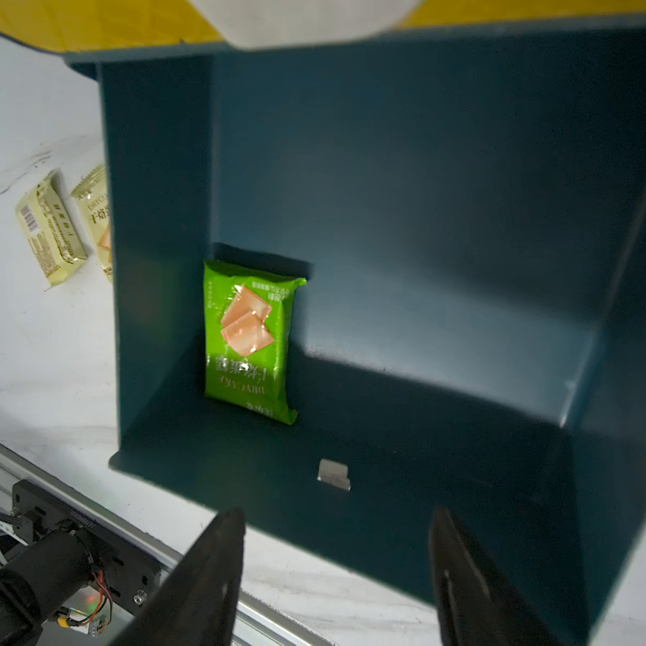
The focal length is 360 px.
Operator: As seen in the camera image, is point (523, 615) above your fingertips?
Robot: no
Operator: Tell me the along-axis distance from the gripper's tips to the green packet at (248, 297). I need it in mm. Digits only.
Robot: 102
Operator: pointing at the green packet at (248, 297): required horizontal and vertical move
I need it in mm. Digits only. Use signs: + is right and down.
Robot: [-47, -19]
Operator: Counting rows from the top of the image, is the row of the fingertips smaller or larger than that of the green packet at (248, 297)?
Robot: larger
